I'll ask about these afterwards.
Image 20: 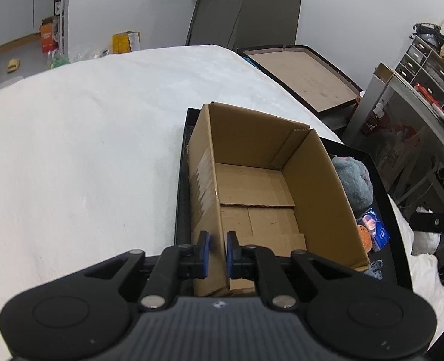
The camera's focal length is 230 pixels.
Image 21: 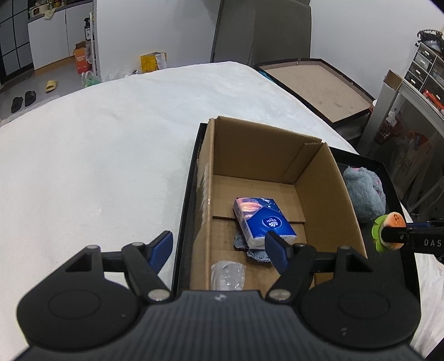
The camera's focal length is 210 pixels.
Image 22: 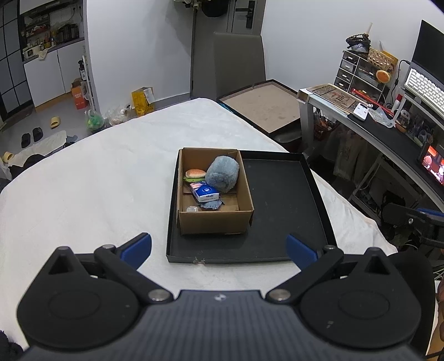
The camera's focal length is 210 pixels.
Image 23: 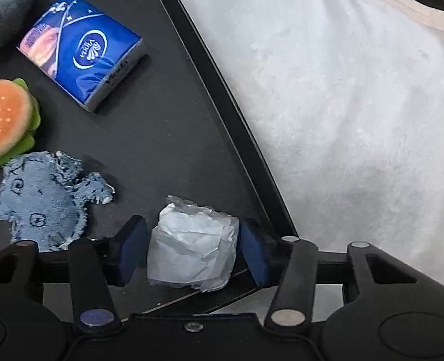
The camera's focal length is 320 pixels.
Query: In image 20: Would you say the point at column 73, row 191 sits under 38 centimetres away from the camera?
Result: yes
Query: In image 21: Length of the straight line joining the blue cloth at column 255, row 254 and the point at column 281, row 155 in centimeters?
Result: around 13.7 centimetres
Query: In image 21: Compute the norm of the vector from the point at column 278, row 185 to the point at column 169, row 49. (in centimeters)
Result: around 147.4 centimetres
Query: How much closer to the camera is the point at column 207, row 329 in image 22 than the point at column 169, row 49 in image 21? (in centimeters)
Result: 123.1 centimetres
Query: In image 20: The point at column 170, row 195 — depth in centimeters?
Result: around 28.5 centimetres
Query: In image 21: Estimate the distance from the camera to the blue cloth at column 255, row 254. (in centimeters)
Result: around 20.9 centimetres
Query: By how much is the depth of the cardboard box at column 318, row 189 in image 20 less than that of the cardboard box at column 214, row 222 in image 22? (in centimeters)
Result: 16.8 centimetres
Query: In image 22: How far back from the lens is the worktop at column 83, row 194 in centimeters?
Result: around 53.0 centimetres
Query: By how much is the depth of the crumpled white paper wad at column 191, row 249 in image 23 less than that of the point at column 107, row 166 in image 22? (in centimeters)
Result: 46.7 centimetres
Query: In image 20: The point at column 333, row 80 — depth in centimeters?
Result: around 75.1 centimetres
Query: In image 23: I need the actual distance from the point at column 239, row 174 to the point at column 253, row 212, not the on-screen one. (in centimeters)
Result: around 2.3 centimetres
